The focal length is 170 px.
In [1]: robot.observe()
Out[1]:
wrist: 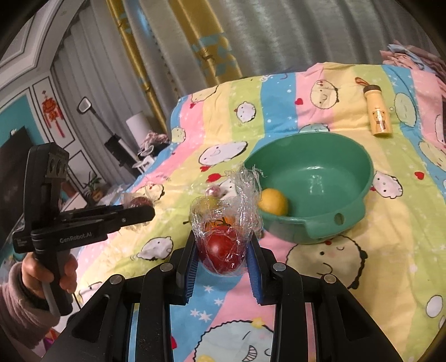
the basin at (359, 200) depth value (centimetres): 13
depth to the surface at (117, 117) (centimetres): 133
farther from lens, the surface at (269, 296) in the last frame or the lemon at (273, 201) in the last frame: lemon at (273, 201) in the last frame
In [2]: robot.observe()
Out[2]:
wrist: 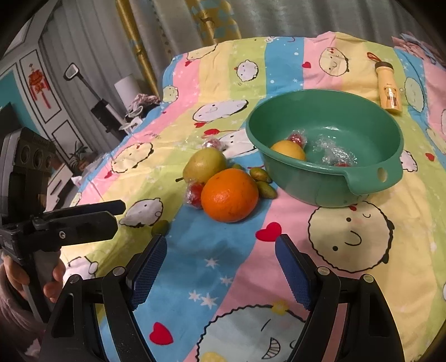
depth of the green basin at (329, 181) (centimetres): 13
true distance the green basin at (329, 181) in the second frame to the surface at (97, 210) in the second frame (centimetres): 24
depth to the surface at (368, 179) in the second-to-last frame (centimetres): 16
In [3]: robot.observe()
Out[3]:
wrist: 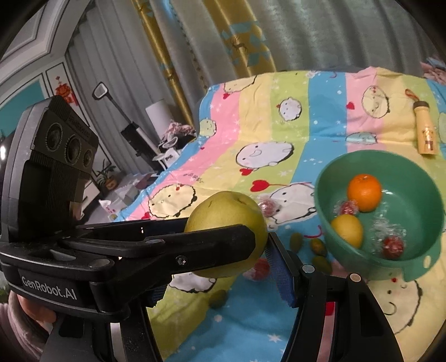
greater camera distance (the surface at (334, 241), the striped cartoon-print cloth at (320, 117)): striped cartoon-print cloth at (320, 117)
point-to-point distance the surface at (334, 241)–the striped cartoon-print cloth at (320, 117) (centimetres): 42
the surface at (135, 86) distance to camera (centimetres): 115
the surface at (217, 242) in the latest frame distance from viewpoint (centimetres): 8
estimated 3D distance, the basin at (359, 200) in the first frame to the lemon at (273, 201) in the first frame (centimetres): 12
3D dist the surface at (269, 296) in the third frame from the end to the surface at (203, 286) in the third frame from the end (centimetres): 16
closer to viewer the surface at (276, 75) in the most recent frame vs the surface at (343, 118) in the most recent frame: surface at (343, 118) in the most recent frame
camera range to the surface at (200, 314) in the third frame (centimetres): 18
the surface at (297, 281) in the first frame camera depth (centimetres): 7
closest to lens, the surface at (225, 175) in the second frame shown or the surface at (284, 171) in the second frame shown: surface at (284, 171) in the second frame shown
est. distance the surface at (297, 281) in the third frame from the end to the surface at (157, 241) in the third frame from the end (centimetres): 31
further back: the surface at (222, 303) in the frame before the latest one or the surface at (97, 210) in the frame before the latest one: surface at (97, 210) in the frame before the latest one
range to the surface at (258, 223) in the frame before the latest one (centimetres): 19
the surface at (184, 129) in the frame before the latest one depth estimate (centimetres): 43
